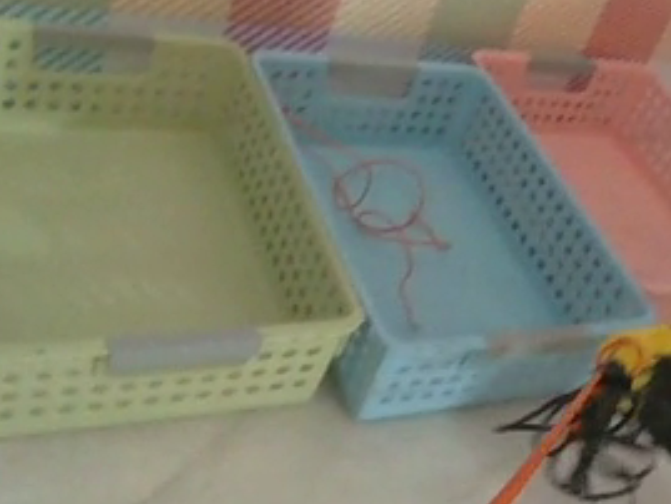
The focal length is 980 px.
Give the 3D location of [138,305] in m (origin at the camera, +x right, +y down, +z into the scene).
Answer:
(-0.120, 0.033, 0.632)

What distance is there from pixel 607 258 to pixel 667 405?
0.252 m

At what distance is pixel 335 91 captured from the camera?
771mm

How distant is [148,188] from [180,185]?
0.078ft

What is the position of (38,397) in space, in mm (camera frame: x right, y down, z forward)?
(-148, 74, 522)

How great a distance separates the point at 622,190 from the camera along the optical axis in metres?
0.893

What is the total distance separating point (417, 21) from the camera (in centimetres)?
82.8

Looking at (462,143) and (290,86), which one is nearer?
(290,86)

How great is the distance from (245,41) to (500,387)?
1.139 feet

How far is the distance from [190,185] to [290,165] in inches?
4.24

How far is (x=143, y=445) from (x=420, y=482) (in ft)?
0.533

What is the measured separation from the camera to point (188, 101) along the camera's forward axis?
0.754m

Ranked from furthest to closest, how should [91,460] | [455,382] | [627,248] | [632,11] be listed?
1. [632,11]
2. [627,248]
3. [455,382]
4. [91,460]

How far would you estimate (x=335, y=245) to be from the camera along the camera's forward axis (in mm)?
599

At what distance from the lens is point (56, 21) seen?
72.7 centimetres

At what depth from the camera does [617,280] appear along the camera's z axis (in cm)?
66.4

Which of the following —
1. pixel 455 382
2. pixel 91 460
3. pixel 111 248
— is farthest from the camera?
pixel 111 248

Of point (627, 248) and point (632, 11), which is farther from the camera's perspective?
point (632, 11)

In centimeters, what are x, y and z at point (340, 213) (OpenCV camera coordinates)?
(0.6, -3.0, 74.9)

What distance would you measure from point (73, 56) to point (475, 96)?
12.39 inches

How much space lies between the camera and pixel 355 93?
0.779 m

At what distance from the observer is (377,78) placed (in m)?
0.777
